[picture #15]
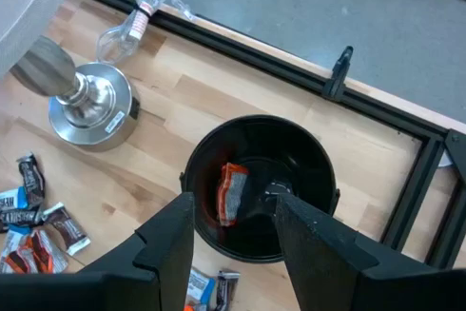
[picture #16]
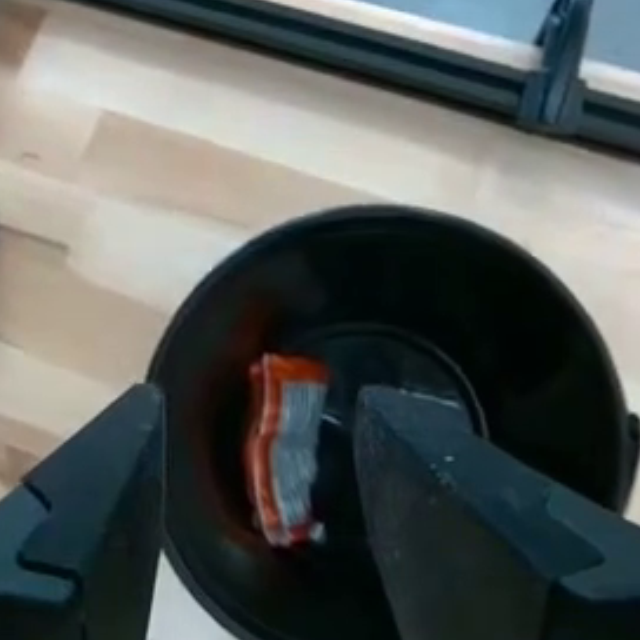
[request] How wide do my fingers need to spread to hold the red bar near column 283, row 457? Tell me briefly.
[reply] Approximately 32 mm.
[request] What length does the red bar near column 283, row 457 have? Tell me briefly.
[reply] Roughly 82 mm.
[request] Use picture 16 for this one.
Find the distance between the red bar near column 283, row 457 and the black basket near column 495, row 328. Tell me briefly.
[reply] ~104 mm
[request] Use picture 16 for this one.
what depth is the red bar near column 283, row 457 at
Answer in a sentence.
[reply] Its depth is about 332 mm.
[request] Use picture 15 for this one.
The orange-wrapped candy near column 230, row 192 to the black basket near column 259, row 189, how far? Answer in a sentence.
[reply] They're about 41 mm apart.
